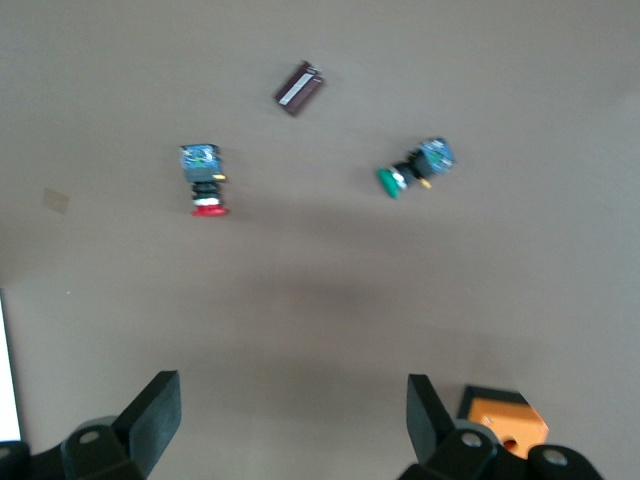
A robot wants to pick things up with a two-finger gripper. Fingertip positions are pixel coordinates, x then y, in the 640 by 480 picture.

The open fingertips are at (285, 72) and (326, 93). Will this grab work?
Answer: Yes

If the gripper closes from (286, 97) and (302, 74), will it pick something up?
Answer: No

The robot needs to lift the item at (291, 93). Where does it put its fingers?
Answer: [[282, 73], [316, 107]]

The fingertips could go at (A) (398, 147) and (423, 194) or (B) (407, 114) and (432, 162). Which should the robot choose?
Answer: A

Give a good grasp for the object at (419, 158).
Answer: [[402, 145], [425, 192]]

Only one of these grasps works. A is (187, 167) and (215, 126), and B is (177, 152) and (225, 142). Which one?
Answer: B

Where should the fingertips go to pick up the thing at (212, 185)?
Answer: [[182, 180], [235, 178]]

